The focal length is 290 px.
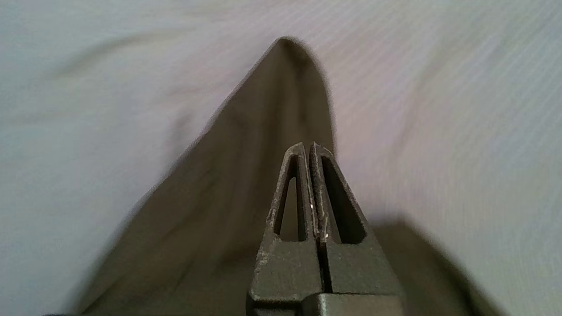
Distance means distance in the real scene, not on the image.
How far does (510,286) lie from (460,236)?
3.9cm

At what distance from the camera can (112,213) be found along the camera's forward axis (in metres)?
0.197

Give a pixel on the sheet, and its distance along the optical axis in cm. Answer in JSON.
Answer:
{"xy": [440, 108], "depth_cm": 22.0}

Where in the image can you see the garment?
(244, 175)

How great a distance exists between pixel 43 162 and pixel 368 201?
0.230m

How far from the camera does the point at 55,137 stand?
209 mm

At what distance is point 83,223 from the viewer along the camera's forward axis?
0.632 feet

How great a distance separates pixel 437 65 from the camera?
0.759 feet

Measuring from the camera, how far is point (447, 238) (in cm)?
19.1

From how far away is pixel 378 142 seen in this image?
210mm

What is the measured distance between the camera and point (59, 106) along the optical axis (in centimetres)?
21.7

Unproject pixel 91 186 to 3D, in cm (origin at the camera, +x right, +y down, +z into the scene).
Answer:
(-13.1, 2.0, 20.0)

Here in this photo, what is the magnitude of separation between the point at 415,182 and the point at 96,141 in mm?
230

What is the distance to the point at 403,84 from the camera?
225 millimetres

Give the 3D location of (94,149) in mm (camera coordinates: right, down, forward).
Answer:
(-134, -6, 208)

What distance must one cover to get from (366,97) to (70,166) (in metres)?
0.221
